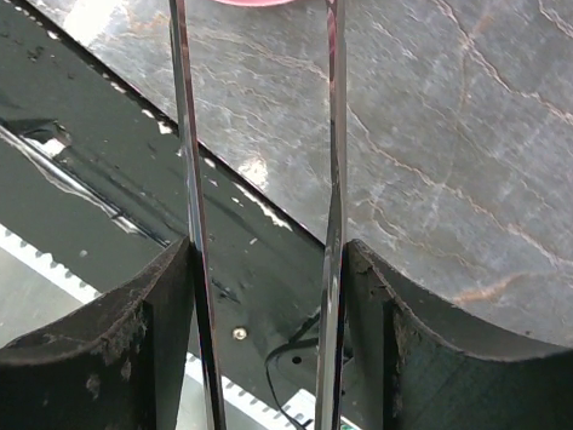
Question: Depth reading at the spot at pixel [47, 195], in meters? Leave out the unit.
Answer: 0.27

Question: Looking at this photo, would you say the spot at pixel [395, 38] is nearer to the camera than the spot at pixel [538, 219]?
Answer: Yes

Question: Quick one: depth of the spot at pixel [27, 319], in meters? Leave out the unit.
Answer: 0.31

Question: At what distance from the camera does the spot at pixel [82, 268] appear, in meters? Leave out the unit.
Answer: 0.29

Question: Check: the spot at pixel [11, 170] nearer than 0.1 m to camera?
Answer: No

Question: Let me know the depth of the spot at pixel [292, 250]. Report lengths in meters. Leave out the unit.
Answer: 0.29

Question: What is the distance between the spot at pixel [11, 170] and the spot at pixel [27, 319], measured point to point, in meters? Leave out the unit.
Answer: 0.10

